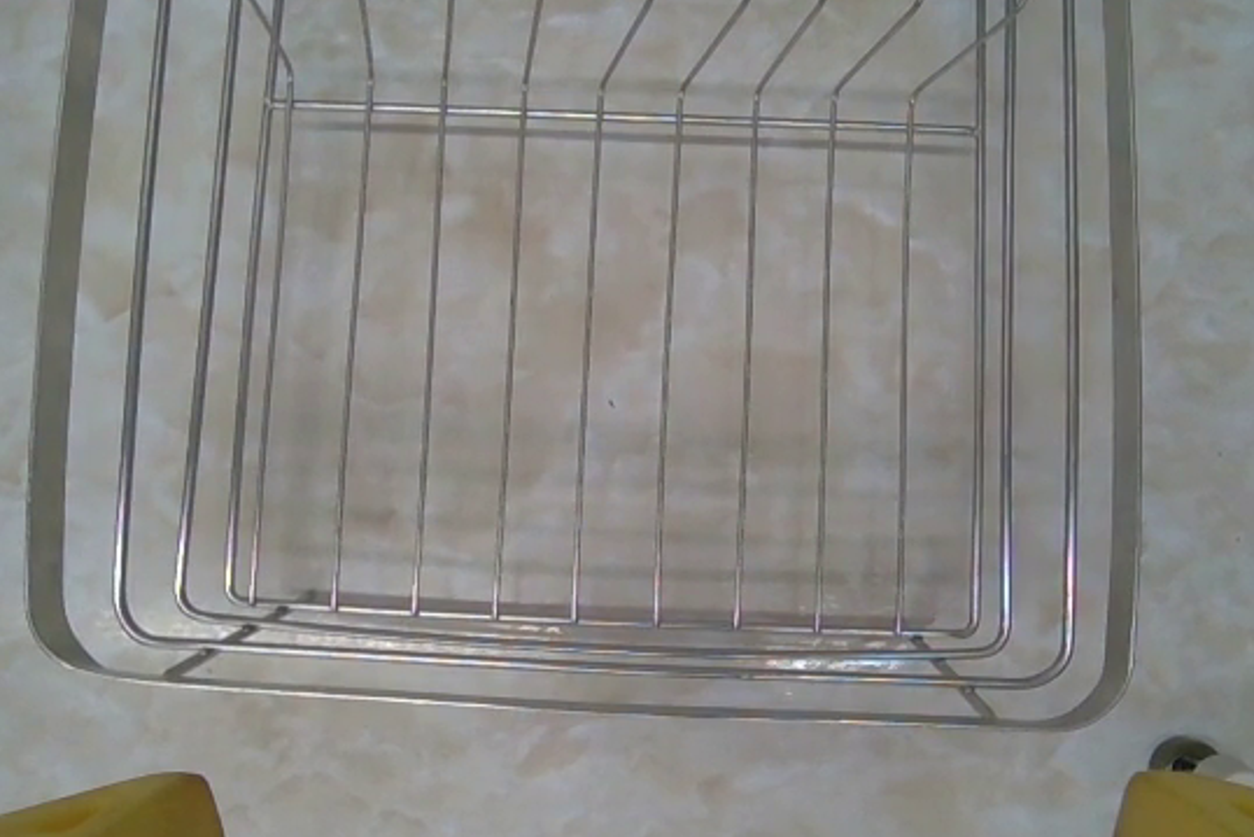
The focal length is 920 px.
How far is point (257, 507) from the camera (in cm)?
36.4
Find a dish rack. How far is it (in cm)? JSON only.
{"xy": [597, 311], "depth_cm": 37.3}
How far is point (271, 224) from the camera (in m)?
0.376
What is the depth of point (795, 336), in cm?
37.2
